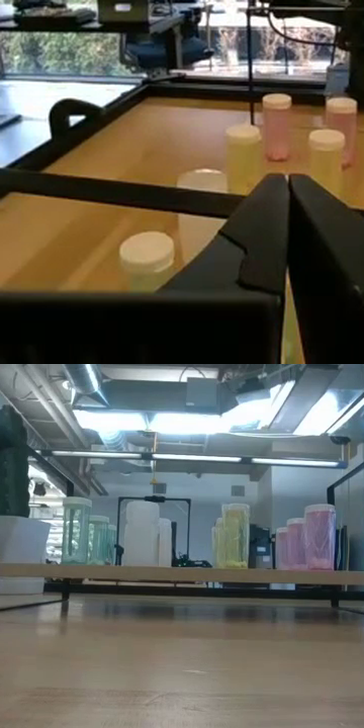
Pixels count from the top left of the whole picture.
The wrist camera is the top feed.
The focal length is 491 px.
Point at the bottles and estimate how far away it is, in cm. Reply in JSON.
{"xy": [275, 124], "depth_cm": 46.9}
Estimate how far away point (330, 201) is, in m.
0.09
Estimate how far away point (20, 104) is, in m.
3.21
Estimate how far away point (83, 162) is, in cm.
59.3
